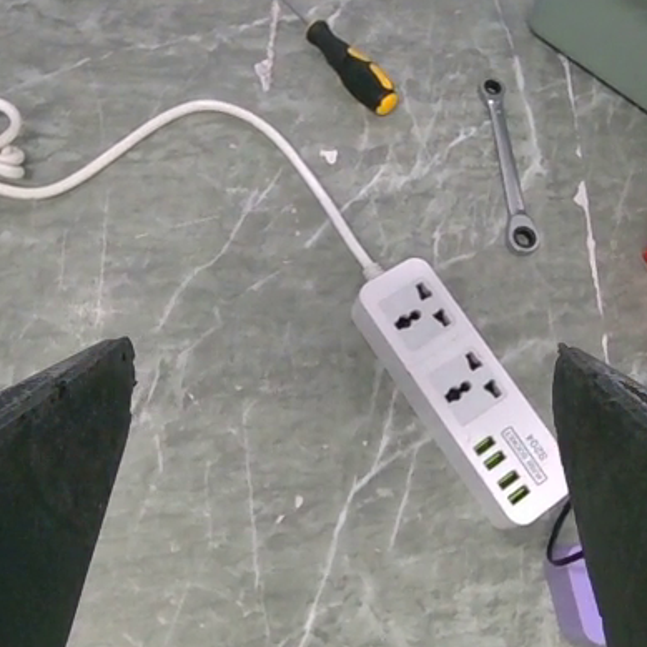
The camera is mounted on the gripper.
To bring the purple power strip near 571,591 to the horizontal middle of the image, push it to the left.
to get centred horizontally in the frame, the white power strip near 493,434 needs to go left.
